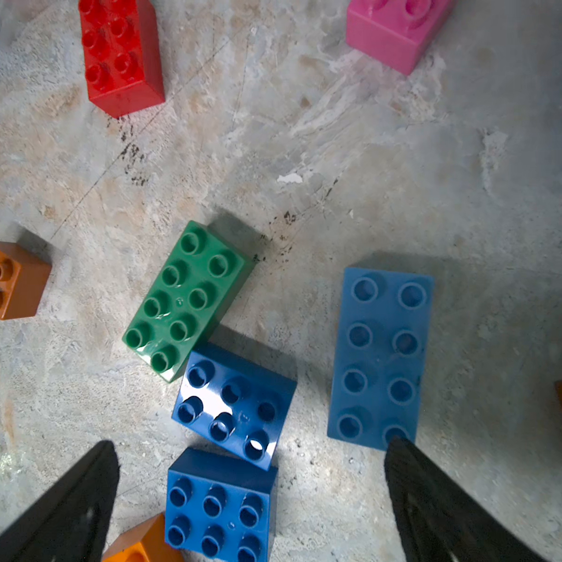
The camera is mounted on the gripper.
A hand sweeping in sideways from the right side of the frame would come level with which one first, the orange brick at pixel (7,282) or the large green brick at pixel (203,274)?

the large green brick

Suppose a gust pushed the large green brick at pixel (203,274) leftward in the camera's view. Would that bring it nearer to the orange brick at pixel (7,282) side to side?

yes

